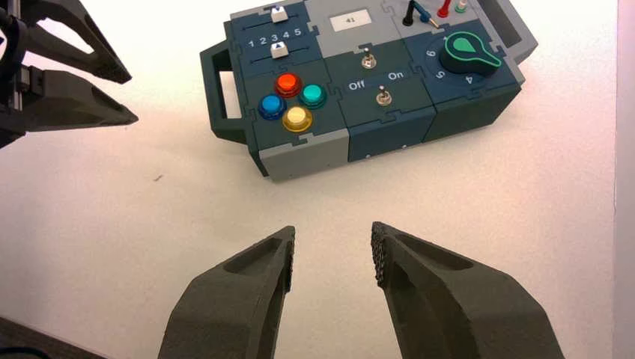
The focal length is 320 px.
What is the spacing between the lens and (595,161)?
0.40 metres

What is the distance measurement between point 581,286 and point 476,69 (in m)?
0.27

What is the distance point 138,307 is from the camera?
1.249 feet

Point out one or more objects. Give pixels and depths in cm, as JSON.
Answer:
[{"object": "green knob", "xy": [467, 51], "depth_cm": 34.5}, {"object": "bottom slider", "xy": [279, 50], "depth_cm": 37.5}]

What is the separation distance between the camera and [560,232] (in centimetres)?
37.1

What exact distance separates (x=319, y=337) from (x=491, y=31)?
1.346 ft

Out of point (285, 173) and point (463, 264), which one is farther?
point (285, 173)

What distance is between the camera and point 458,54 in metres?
0.34

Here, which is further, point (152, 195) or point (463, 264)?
point (152, 195)

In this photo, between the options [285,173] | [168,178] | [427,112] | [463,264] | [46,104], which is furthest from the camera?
[168,178]

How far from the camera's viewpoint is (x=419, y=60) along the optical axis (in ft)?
1.21

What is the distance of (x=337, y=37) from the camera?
1.278 ft

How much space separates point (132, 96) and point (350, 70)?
34.5 centimetres

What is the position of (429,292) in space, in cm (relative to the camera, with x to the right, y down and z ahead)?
(3.2, 3.0, 8.6)

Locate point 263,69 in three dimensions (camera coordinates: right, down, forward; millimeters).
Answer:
(-59, -135, 381)

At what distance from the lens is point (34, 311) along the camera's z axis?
0.39 metres

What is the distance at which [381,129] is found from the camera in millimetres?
349

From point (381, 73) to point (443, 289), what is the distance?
328 millimetres
